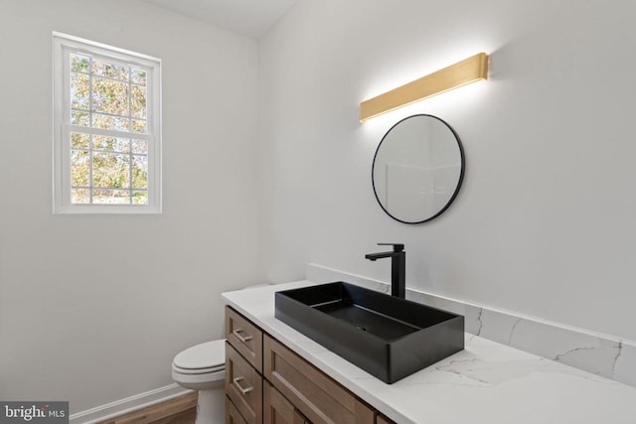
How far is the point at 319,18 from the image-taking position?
2061mm

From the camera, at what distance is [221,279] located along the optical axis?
265 cm

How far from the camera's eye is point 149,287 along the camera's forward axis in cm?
234

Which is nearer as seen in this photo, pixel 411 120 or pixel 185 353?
pixel 411 120

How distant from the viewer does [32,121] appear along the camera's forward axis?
1.94 metres

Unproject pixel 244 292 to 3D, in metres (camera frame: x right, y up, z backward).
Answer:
(-0.42, -0.46, -1.85)

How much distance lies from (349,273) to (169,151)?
1.63m

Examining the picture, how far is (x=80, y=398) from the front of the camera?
210 centimetres

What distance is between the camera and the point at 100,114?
2.26m

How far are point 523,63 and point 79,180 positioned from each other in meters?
2.55

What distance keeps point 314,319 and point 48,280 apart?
186cm

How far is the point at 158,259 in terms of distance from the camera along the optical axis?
7.80 ft

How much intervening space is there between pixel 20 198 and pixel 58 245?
0.34 m

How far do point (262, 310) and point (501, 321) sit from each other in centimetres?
98

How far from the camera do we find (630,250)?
0.89 metres

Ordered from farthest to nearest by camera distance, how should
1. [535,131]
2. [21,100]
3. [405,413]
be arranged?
[21,100], [535,131], [405,413]

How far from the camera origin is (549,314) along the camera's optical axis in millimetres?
1046

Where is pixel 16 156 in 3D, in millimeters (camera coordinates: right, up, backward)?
(-1767, 326, -1893)

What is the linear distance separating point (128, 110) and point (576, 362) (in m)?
2.84

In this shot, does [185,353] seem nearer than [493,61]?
No

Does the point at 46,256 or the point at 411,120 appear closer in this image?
the point at 411,120

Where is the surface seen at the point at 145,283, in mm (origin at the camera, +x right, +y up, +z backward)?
(-1243, -516, -2328)

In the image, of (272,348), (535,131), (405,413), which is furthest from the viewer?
(272,348)
